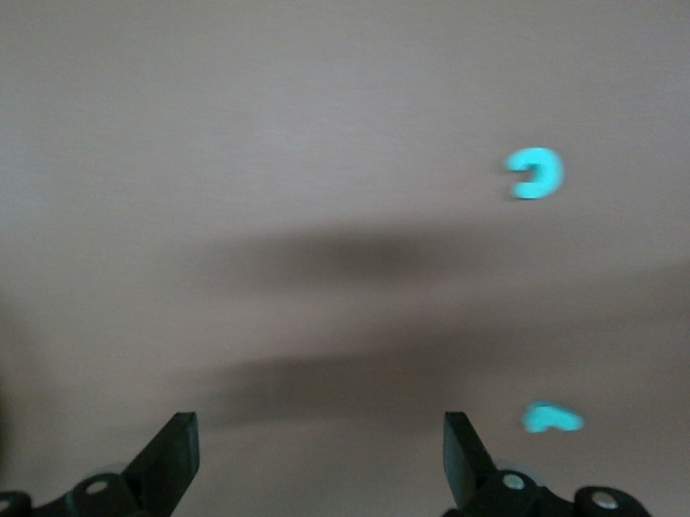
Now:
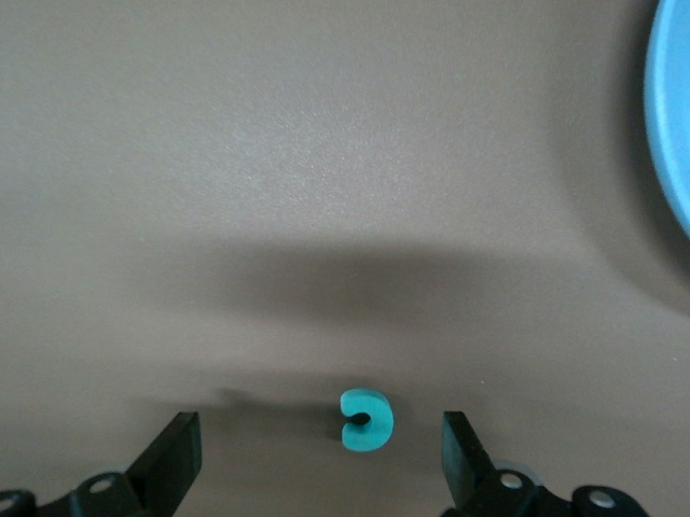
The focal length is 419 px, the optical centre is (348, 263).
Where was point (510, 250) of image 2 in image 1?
out of view
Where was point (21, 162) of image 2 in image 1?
[194, 36]
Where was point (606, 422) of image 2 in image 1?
out of view
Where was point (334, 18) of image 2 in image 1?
out of view
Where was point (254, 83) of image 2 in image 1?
out of view
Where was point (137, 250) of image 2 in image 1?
[308, 84]
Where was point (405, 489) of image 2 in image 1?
[578, 230]
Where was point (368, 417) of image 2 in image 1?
[534, 171]
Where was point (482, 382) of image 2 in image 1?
[622, 116]
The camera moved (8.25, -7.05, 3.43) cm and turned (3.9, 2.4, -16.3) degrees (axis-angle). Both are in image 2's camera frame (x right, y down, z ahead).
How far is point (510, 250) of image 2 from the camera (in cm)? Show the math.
Match in image 1: out of view, so can't triangulate
Estimated depth ≈ 17.4 cm
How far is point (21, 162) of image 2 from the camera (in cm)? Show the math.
Match in image 1: (194, 36)
Lens distortion: small
Corrected for the turn = (194, 36) rotated by (-3.9, -2.4, 16.3) degrees = (245, 34)
Shift in x = 245 - 21 = 224 px
Pixels from centre = 245 - 348 = -103 px
Depth = (focal length · move right - pixels from centre · move ahead) / shift = (419 · 8.25 - (-103) · 3.43) / 224 = (3456.75 - (-353.29)) / 224 = 3810.04 / 224 = 17.0 cm
